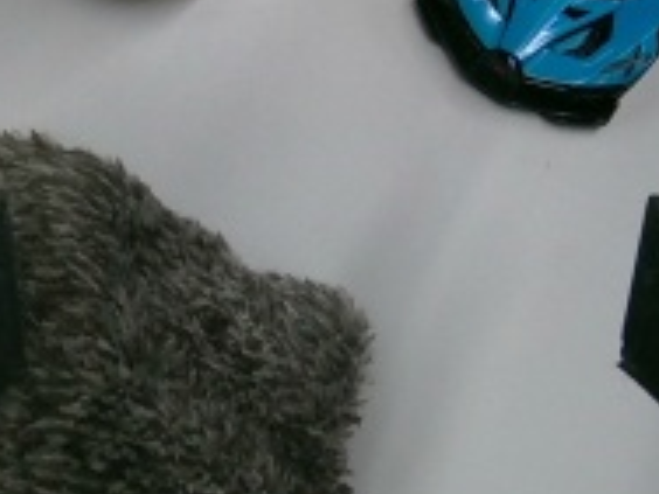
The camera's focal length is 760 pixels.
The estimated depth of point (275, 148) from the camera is 20.6 cm.
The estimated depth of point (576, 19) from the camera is 21.8 cm.
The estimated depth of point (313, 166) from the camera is 20.7 cm.
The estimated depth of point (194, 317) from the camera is 14.2 cm.
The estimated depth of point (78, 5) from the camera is 21.1 cm.
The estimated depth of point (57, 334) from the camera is 11.6 cm.
